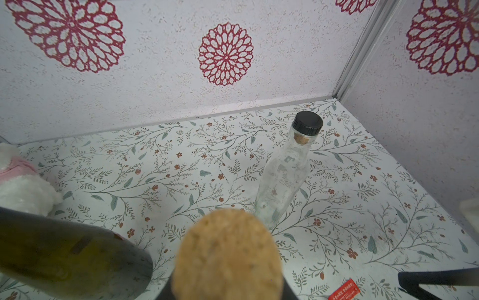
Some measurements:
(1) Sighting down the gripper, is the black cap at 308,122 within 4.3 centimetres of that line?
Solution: no
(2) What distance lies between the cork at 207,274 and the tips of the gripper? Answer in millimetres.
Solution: 36 millimetres
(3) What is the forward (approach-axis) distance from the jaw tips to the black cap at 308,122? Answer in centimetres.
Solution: 11.9 centimetres
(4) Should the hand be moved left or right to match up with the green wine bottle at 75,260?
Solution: left
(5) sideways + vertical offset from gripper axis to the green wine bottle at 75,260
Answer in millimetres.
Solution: left by 157 millimetres / down by 87 millimetres
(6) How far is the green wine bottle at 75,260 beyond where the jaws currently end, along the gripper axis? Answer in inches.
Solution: 1.7 inches
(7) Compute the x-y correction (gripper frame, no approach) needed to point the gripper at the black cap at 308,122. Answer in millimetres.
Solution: right by 91 millimetres / up by 27 millimetres
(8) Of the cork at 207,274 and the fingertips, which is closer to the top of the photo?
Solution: the fingertips
